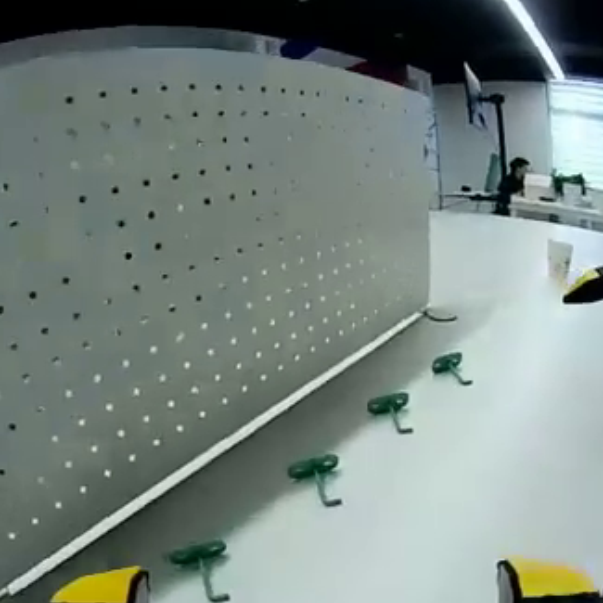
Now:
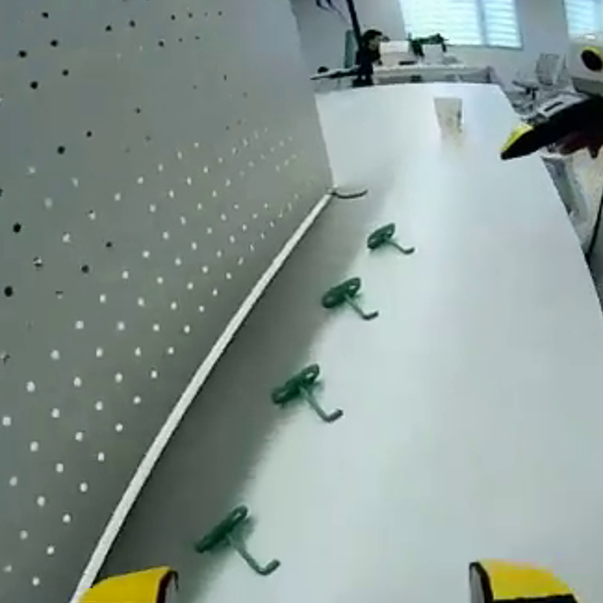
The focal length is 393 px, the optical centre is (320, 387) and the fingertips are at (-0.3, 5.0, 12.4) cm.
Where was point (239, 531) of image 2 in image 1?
[212, 561]
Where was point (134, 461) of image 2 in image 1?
[158, 475]
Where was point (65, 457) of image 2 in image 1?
[103, 443]
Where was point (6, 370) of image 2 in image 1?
[84, 353]
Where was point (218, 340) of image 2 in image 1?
[268, 409]
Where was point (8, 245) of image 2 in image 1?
[117, 266]
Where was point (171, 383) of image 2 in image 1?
[214, 427]
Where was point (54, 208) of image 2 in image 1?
[162, 252]
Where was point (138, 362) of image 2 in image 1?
[192, 399]
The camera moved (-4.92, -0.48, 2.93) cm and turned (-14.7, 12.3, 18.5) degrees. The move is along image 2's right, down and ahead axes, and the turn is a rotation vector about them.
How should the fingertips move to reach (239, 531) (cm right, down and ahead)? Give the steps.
Same point in image 1: (212, 561)
Lens distortion: significant, but it mostly cancels in the depth
Without the rotation = (212, 561) rotated by (14.7, -12.3, -18.5) degrees = (176, 497)
Shift in x = 176 - 239 = -63 px
Pixels from centre = 176 - 320 = -144 px
Depth = (focal length · move right - pixels from centre · move ahead) / shift = (393 · (-4.92) - (-144) · 2.93) / (-63) = (-1933.56 - (-421.92)) / (-63) = -1511.64 / (-63) = 24.0 cm
Right of the camera ≈ -5.3 cm
Down from the camera ≈ 9.3 cm
From the fingertips = (right, down, depth) - fingertips = (-5.3, 9.3, 24.0) - (-0.3, 5.0, 12.4) = (-5.0, 4.3, 11.6) cm
Between the fingers? no
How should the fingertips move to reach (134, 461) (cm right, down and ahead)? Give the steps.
Same point in image 1: (158, 475)
Lens distortion: too large to triangulate
Depth ≈ 27.5 cm
Right of the camera ≈ -14.3 cm
Down from the camera ≈ 5.6 cm
From the fingertips = (right, down, depth) - fingertips = (-14.3, 5.6, 27.5) - (-0.3, 5.0, 12.4) = (-14.0, 0.6, 15.1) cm
Between the fingers? no
